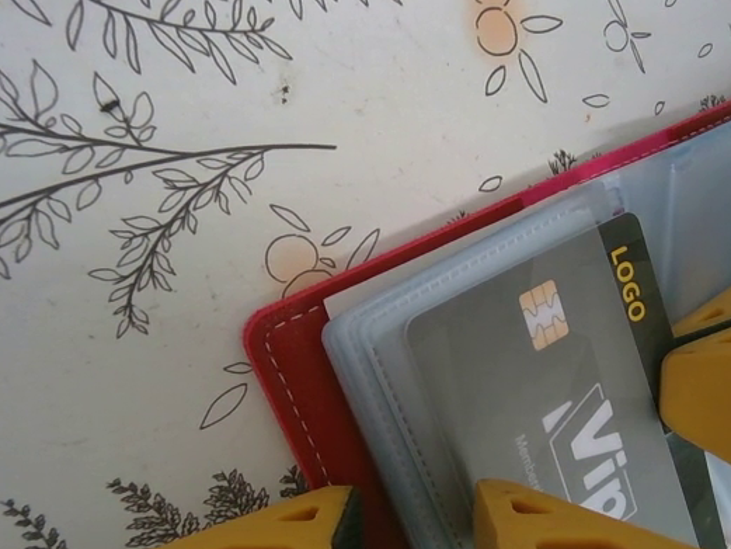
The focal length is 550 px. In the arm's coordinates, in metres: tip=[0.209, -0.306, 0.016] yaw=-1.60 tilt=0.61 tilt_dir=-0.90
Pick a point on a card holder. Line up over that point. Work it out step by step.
Card holder: at (291, 388)
Where the gripper would land: (415, 509)
Offset right in the image ≈ -0.019 m
Offset up in the image ≈ 0.022 m
Image right, in the arm's axes = (cos(yaw), sin(yaw)) = (cos(-1.60), sin(-1.60)) = (-0.029, -1.000)
Image up, in the arm's axes = (-sin(yaw), cos(yaw)) = (1.000, -0.029)
Move = offset right · image right + offset up · image up = -0.019 · (-0.029, -1.000) + 0.022 · (1.000, -0.029) = (0.023, 0.018) m
Goal = tip + move = (0.209, -0.306) + (0.023, 0.018) = (0.232, -0.288) m
Distance to move = √(0.023² + 0.018²) = 0.029 m
Lined up before moving (within 0.02 m)? 0.029 ≥ 0.02, so no
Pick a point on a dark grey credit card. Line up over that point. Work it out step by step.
Dark grey credit card: at (522, 402)
Where the gripper would land: (415, 509)
Offset right in the image ≈ 0.021 m
Offset up in the image ≈ 0.017 m
Image right, in the arm's axes = (cos(yaw), sin(yaw)) = (cos(-1.60), sin(-1.60)) = (-0.029, -1.000)
Image up, in the arm's axes = (-sin(yaw), cos(yaw)) = (1.000, -0.029)
Move = offset right · image right + offset up · image up = 0.021 · (-0.029, -1.000) + 0.017 · (1.000, -0.029) = (0.016, -0.021) m
Goal = tip + move = (0.209, -0.306) + (0.016, -0.021) = (0.225, -0.327) m
Distance to move = √(0.016² + (-0.021)²) = 0.026 m
Lined up before moving (within 0.02 m)? 0.026 ≥ 0.02, so no
